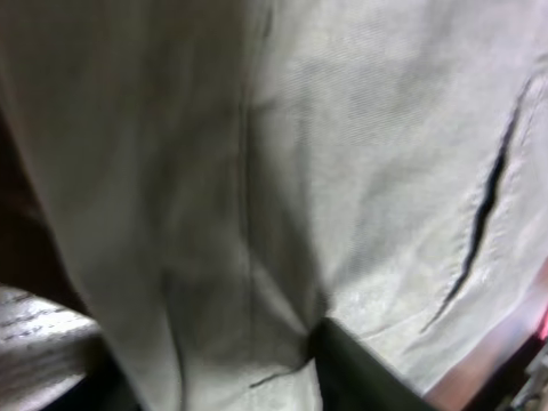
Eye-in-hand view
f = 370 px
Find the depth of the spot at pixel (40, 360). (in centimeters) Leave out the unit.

6.9

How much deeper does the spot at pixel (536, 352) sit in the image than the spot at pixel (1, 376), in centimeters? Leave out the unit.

53.0

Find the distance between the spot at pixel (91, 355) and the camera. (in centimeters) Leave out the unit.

7.6

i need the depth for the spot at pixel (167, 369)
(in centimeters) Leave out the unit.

8.1

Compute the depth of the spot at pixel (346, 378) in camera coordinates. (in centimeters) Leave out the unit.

7.5

